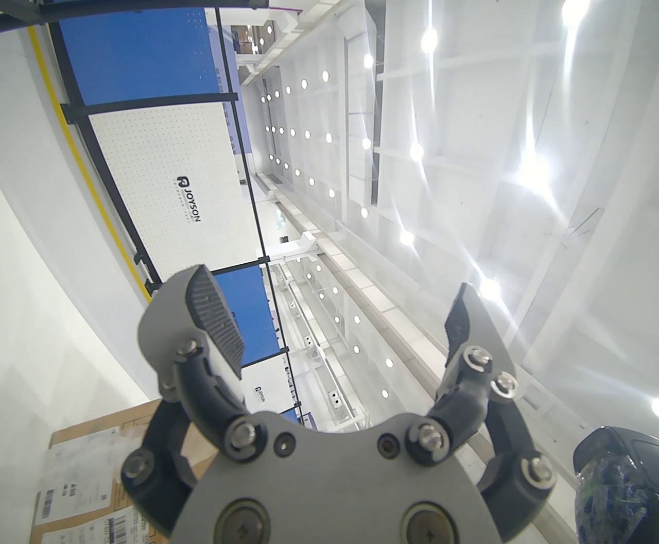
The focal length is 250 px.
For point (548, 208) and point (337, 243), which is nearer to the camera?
point (548, 208)

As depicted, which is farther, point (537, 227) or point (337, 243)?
point (337, 243)

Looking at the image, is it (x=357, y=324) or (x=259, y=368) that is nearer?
(x=259, y=368)

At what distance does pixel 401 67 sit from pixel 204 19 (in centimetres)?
370.3

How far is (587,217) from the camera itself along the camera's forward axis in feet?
8.839

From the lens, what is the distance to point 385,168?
17.543ft

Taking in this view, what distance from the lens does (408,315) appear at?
18.829ft

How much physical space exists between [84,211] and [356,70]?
218.34 inches

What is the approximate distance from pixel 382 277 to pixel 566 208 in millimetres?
3892

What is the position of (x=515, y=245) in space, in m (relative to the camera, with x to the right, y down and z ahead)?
(2.688, -0.388, 3.615)

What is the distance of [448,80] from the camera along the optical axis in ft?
11.772

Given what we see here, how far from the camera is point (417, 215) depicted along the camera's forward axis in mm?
5043

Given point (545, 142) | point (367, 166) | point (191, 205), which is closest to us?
point (191, 205)

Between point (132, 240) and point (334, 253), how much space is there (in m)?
5.896

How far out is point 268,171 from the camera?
31.290 ft

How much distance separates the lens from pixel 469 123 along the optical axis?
359.1 cm

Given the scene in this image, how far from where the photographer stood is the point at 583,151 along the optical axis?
252.6 centimetres

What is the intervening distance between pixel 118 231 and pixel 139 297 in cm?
57.9

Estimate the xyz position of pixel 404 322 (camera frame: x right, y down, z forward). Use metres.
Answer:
(1.574, 1.148, 5.588)

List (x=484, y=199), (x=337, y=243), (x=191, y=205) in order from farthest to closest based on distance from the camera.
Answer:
(x=337, y=243)
(x=484, y=199)
(x=191, y=205)

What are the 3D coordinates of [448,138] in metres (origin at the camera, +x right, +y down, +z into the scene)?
(1.837, -2.178, 3.944)

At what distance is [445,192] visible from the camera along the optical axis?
14.242 feet

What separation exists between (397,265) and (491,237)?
235.4 cm
